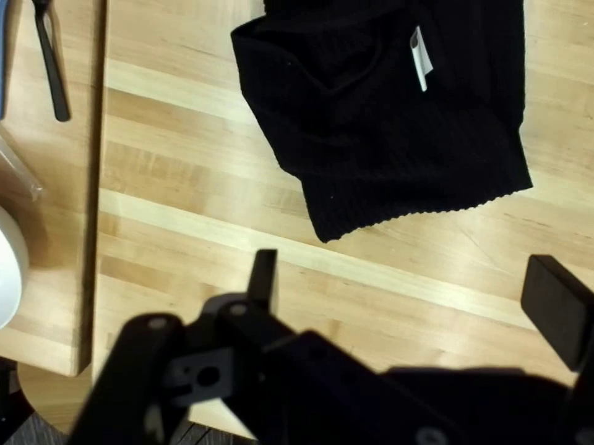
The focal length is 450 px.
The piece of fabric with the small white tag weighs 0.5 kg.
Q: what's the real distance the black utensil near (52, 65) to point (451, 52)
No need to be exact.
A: 36cm
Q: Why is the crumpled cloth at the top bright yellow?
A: It isn't yellow; it's black.
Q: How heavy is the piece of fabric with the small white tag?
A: It weighs 0.5 kg.
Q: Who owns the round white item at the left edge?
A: I can't tell from the photo who owns it.
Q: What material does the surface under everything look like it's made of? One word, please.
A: Wood
